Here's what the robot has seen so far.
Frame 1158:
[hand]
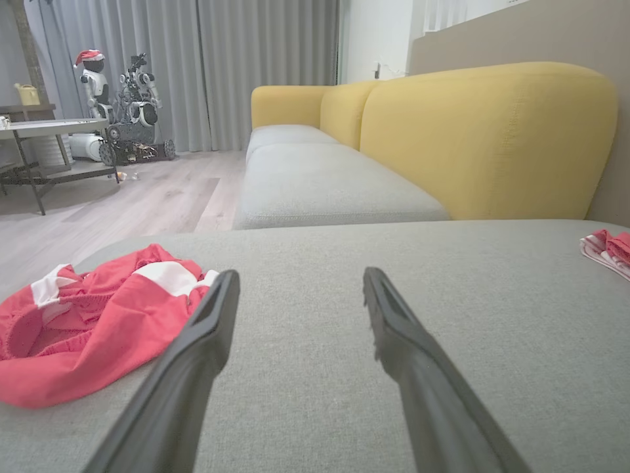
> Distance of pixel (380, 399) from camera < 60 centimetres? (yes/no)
yes
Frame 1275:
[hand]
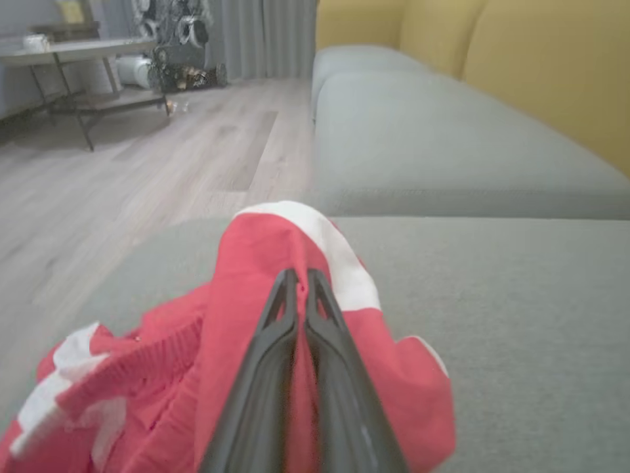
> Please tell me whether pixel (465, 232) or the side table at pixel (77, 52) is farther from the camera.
the side table at pixel (77, 52)
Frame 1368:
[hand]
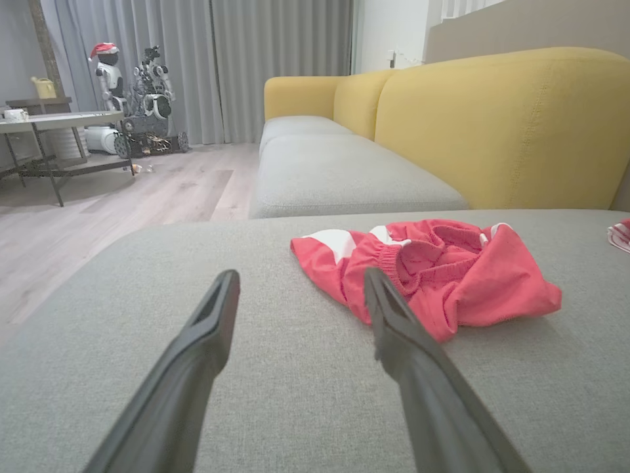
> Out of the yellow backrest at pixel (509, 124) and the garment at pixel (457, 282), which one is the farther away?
the yellow backrest
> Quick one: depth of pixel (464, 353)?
29.1 centimetres
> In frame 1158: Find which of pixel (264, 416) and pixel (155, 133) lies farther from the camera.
pixel (155, 133)
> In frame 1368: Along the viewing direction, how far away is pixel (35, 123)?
155.5 centimetres
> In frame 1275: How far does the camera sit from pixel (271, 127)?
194.9 centimetres
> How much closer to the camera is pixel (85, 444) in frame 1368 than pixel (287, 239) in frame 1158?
31.3 centimetres
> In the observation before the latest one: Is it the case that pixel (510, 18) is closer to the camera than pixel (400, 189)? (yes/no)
no
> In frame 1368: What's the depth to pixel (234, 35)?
334.0 centimetres
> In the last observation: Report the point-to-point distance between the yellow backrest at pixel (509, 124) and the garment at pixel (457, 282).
61.5 centimetres
